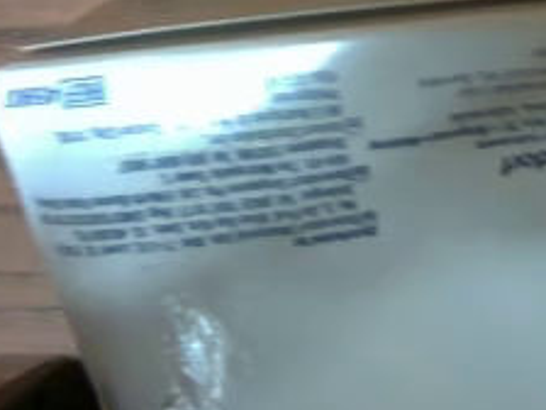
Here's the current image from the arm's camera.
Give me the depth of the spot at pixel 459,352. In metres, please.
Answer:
0.086 meters
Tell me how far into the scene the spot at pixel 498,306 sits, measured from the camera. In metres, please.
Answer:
0.082 meters
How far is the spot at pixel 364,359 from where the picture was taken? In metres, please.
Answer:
0.087 meters
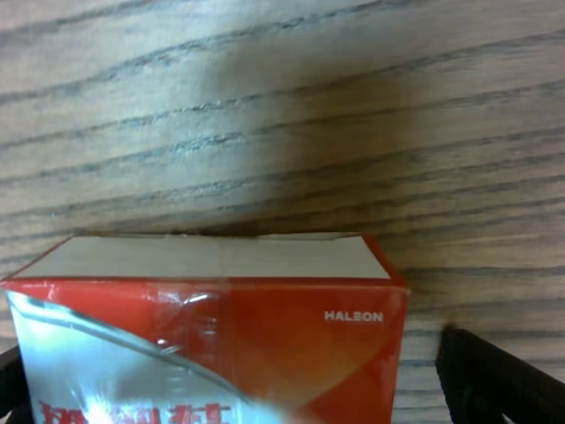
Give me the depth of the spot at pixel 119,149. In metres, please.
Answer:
0.085 meters
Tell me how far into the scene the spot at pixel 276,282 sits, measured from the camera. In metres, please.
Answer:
0.065 meters
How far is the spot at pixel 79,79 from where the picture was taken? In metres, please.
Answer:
0.080 meters
